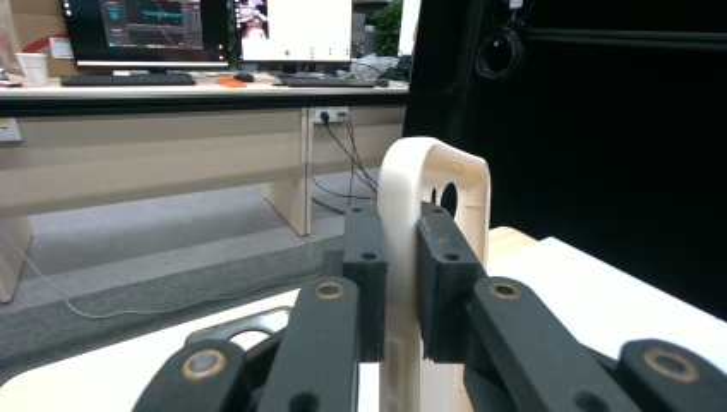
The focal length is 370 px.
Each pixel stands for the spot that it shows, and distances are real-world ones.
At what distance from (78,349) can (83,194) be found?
54.5cm

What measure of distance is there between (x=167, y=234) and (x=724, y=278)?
6.933ft

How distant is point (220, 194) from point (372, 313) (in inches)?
94.36

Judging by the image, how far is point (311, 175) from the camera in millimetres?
1798

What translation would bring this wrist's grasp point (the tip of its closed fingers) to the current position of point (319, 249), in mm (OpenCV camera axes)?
(-221, 204, 1713)

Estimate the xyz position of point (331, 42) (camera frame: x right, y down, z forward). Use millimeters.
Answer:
(-162, -852, 1925)

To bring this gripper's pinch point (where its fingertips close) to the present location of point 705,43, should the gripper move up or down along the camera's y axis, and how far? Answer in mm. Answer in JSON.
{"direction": "up", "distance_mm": 397}

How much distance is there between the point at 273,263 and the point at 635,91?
4.826 feet

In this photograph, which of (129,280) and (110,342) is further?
(129,280)

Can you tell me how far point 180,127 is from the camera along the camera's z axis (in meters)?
1.431

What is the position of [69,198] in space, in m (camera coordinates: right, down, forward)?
(-1.073, -0.030, 1.349)

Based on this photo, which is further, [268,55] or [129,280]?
[268,55]

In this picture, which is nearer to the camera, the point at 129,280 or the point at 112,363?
the point at 112,363

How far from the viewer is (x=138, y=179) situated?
143.9 centimetres

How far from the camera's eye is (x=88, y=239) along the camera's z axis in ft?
5.794

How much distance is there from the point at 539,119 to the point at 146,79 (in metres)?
1.478

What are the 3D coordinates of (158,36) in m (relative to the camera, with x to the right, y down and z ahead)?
(-0.873, -0.724, 1.578)

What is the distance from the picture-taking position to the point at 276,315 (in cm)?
27.3

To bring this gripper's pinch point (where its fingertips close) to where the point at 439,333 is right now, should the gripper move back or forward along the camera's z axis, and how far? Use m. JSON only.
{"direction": "back", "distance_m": 0.033}

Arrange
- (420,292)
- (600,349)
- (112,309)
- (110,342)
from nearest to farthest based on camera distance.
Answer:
(420,292) → (600,349) → (110,342) → (112,309)

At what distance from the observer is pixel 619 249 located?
3.713 feet

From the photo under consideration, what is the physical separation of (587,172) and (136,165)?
1.595 metres

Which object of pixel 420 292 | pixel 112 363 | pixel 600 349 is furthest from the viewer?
pixel 600 349

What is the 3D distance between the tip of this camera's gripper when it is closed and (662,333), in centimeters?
54.4

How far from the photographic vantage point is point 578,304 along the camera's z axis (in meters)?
0.517

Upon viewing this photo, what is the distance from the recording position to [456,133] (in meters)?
1.485

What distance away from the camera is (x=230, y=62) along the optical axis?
1755 millimetres
